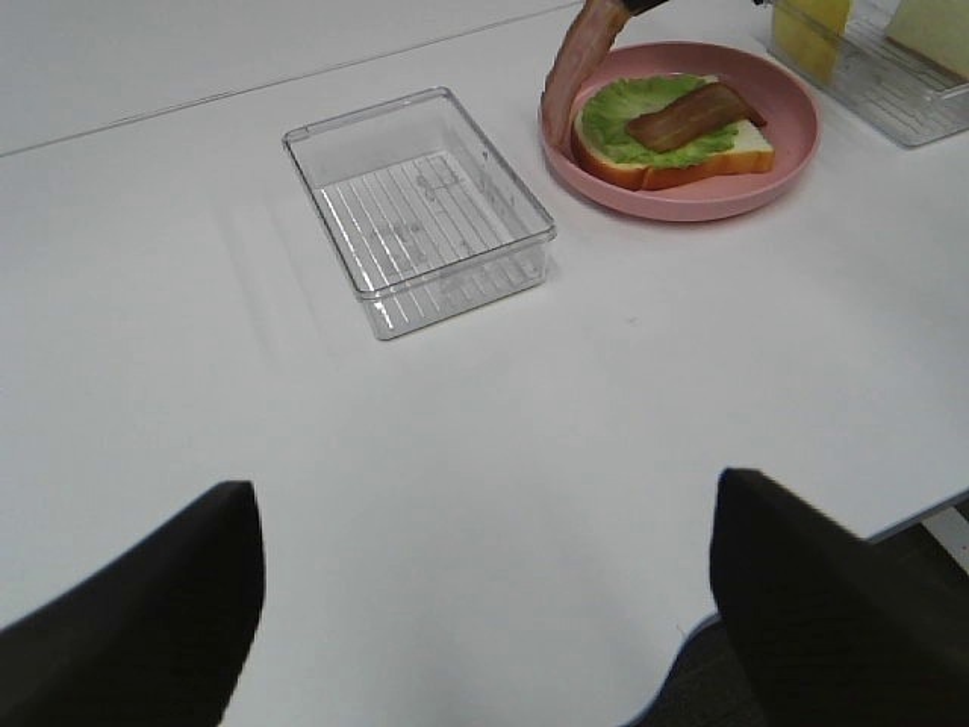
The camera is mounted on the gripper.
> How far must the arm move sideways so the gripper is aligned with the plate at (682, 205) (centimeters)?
Right by 14.4 centimeters
